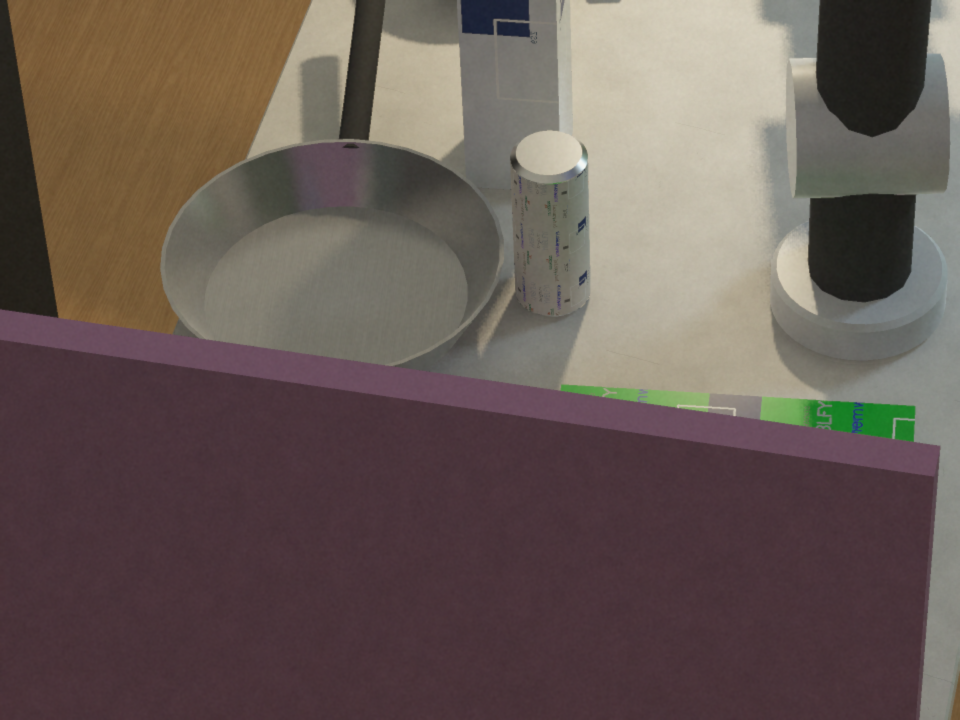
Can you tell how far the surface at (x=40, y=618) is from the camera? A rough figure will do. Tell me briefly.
6 feet from the camera.

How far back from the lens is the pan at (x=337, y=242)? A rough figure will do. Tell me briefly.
Maybe 9 feet.

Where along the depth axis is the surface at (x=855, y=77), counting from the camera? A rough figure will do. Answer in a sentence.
The depth is 8 feet.

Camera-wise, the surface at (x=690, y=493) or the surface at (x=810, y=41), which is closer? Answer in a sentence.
The closer one is the surface at (x=690, y=493).

